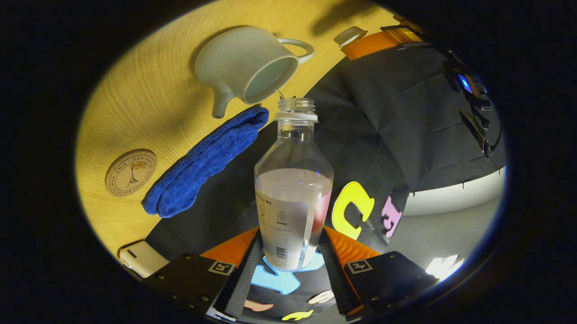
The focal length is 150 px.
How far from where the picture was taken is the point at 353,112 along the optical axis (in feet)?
1.893

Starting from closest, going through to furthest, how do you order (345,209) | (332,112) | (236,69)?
(236,69) → (332,112) → (345,209)

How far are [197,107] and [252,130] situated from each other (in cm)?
18.7

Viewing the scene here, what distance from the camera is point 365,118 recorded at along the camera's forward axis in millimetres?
580

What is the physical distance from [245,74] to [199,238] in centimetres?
54.2

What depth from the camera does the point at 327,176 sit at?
0.087 m

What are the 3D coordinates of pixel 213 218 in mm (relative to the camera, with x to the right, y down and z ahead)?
(-262, 205, 418)

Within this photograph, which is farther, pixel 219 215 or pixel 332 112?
pixel 332 112

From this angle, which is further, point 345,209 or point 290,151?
point 345,209

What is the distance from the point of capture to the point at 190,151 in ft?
0.758

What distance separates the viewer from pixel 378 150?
61.9 cm

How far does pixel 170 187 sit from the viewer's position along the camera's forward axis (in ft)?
0.682

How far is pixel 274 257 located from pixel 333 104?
655mm

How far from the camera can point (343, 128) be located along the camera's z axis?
597 millimetres

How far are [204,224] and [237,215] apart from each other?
0.424ft

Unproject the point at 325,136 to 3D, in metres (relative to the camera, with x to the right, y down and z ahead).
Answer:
(0.161, -0.148, 0.609)

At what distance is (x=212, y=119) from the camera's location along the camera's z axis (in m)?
0.216
